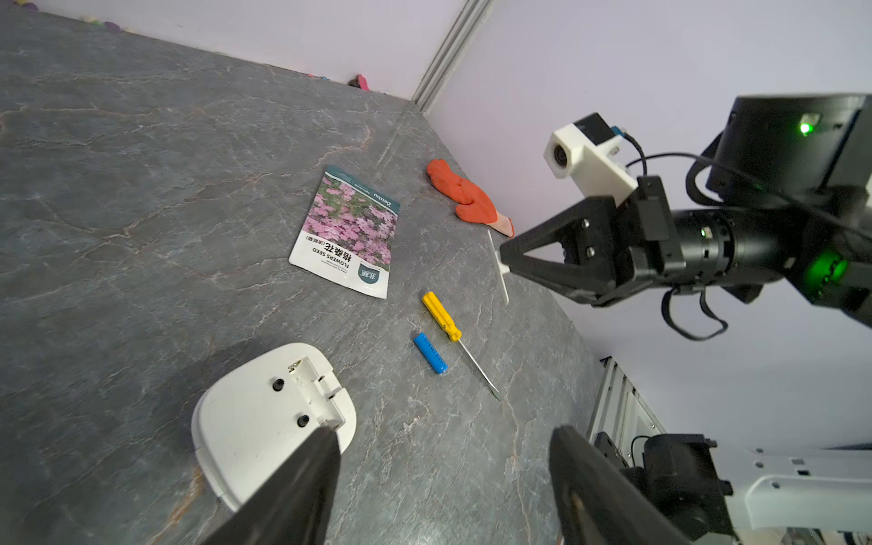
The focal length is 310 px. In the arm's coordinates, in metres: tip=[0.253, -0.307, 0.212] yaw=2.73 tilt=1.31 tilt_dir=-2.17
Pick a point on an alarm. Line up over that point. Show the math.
Alarm: pixel (263, 415)
Spot straight below the gripper: (274, 522)
Offset right in the picture ≈ -0.034 m
Offset up in the picture ≈ 0.046 m
Picture right, in the arm's axes = (cos(yaw), sin(yaw)) = (cos(2.73), sin(2.73)) = (-0.916, 0.400)
Picture up, in the arm's axes = (-sin(yaw), cos(yaw)) = (-0.400, -0.916)
Move = offset right · picture right + offset up · picture up = -0.034 · (-0.916, 0.400) + 0.046 · (-0.400, -0.916) = (0.013, -0.056) m
Goal = tip + move = (0.253, -0.307) + (0.013, -0.056) = (0.266, -0.363) m
Length of the move = √(0.013² + (-0.056)²) = 0.057 m
Lined up already (within 0.02 m)? 0.057 ≥ 0.02, so no
